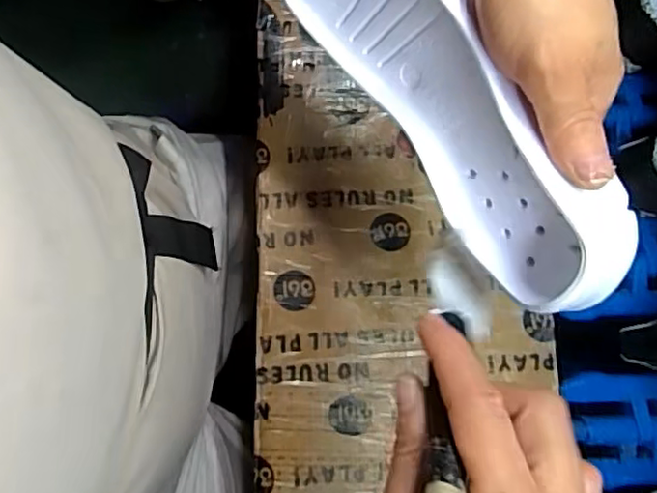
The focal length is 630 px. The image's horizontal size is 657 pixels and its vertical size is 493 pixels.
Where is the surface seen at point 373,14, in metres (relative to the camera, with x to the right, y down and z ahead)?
(0.024, -0.124, 0.324)

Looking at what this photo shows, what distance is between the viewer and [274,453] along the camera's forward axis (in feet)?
1.715

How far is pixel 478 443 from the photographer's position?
24.4cm

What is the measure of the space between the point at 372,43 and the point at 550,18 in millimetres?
108

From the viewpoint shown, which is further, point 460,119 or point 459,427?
point 460,119

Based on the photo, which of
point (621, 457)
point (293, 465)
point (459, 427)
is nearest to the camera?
point (459, 427)

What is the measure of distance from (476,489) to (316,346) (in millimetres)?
296

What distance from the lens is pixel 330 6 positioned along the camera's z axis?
33.2 cm

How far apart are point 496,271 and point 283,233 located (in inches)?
8.99

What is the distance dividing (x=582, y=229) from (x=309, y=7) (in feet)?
0.591

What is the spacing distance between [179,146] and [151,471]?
0.289 m

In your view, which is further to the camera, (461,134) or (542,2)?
(461,134)

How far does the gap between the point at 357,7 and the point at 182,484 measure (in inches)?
16.59

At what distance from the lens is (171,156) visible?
564 millimetres

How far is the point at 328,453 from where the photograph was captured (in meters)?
0.526

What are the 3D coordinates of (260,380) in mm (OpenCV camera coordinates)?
(-56, 105, 523)

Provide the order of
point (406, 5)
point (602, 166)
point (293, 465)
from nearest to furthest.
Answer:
point (602, 166)
point (406, 5)
point (293, 465)

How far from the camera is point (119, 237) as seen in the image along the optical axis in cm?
30.8

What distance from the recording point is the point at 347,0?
32.5 cm

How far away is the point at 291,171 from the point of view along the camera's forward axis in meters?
0.532

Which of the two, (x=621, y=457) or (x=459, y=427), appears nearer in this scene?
(x=459, y=427)

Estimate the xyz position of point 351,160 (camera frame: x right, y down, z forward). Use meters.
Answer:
(0.019, -0.075, 0.540)

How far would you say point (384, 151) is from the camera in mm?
543
